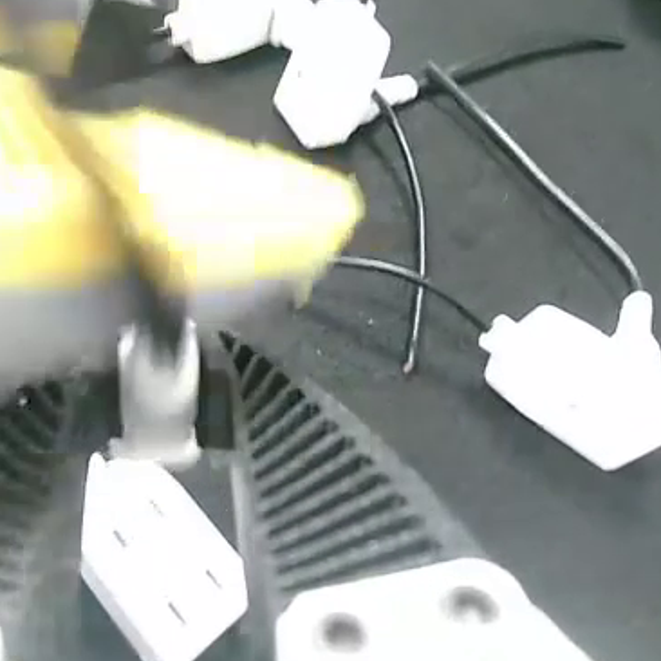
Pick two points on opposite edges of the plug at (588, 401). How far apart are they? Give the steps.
Real span ≈ 5.1 cm
Edge pixels: (557, 307), (611, 470)
Apparent span = √((611 − 557)² + (470 − 307)²) = 172 px
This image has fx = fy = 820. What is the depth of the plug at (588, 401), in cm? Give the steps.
Depth = focal length × real span ÷ apparent span = 820 × 5.1 ÷ 172 = 24.3 cm
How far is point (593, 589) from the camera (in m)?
0.23
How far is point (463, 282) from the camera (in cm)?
28.9
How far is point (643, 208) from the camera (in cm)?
32.6
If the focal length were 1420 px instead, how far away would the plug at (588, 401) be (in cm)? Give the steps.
Depth = focal length × real span ÷ apparent span = 1420 × 5.1 ÷ 172 = 42.1 cm
